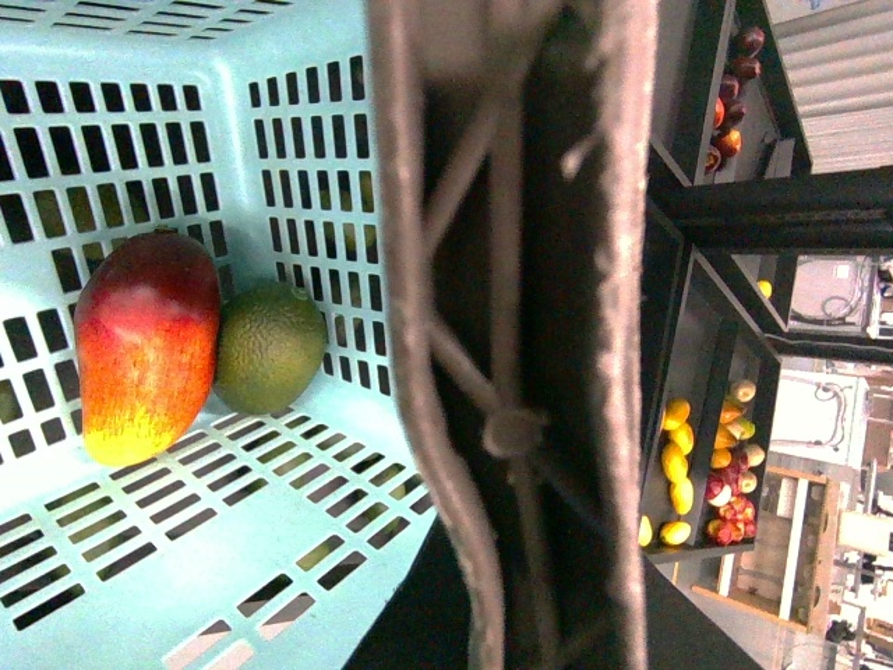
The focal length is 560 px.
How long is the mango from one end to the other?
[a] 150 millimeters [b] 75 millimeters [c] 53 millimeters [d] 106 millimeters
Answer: d
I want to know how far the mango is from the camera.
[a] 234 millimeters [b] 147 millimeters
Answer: a
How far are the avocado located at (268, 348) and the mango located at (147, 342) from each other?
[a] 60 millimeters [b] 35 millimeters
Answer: a
